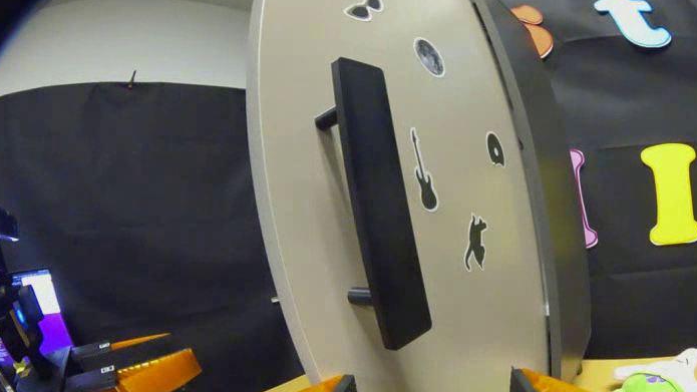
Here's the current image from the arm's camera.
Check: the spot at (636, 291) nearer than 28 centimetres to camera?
No
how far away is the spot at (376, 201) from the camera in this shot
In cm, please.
14.4 centimetres
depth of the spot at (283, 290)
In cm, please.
12.8 centimetres
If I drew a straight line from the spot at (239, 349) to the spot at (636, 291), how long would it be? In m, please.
1.140 metres
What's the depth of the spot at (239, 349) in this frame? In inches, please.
32.3 inches
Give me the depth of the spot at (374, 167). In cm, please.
14.7 centimetres
